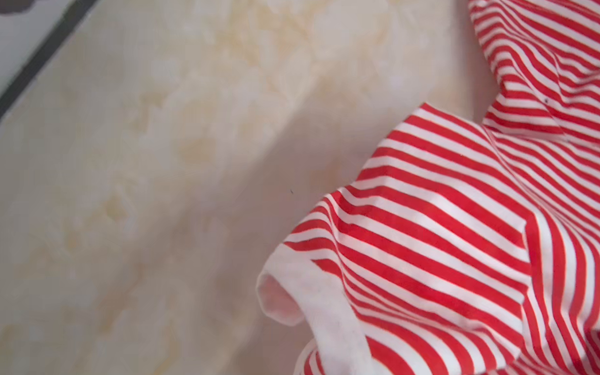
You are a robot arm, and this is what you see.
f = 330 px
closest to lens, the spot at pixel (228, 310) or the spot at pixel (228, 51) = the spot at pixel (228, 310)
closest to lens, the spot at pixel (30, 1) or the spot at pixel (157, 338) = the spot at pixel (157, 338)
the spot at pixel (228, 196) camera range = 255 mm
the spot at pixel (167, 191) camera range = 264 mm
